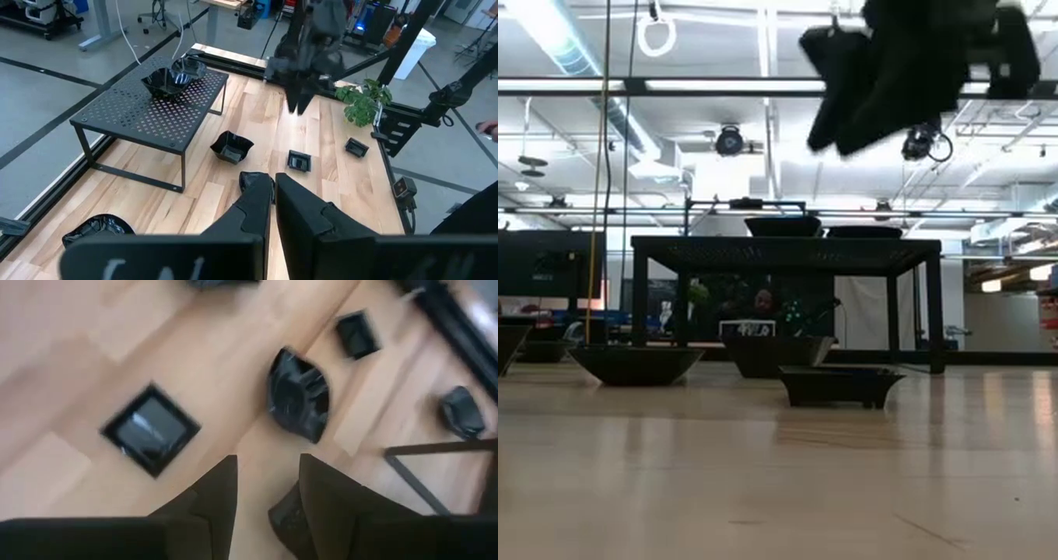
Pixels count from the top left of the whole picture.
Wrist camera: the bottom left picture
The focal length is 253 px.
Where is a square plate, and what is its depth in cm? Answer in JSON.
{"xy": [150, 429], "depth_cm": 23.0}
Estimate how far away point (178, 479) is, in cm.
24.0
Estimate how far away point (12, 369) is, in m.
0.205
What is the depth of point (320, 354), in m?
0.332
